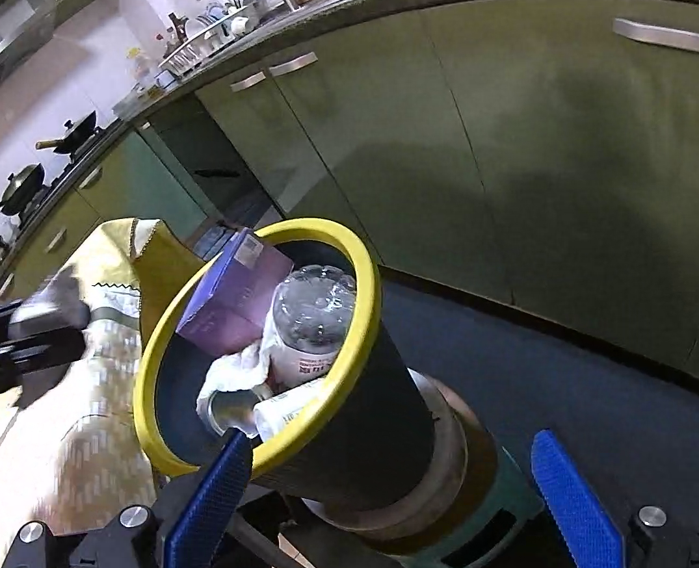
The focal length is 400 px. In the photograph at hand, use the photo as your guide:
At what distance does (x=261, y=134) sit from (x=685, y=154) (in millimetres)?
928

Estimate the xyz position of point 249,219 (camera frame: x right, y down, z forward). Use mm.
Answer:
(-422, -277, 1647)

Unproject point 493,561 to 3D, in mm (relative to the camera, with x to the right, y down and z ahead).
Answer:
(268, 528, 596)

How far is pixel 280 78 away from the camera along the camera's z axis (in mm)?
739

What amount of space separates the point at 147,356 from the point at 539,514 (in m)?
0.724

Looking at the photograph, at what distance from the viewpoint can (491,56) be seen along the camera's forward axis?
42.7 cm

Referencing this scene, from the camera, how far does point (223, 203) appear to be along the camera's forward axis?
171.0 centimetres

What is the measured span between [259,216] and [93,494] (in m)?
1.402

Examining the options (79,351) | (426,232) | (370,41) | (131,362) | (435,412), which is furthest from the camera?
(426,232)

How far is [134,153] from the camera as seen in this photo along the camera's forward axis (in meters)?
1.665

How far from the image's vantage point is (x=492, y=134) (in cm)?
53.5

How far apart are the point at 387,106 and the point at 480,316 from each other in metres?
0.595

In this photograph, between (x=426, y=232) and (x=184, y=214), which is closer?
(x=426, y=232)

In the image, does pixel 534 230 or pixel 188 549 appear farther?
pixel 534 230

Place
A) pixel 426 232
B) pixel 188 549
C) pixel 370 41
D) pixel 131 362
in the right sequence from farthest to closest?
pixel 426 232 → pixel 370 41 → pixel 131 362 → pixel 188 549

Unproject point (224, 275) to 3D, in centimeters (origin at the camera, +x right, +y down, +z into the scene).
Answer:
(-9.4, -0.8, 29.3)

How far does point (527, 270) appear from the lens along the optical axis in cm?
73.2

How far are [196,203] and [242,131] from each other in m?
1.066

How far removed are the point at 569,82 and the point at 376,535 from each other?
23.66 inches

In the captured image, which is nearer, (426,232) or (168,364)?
(168,364)

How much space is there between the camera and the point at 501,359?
0.893 m

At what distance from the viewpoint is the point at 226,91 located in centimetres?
90.0

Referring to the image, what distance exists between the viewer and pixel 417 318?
109.2cm
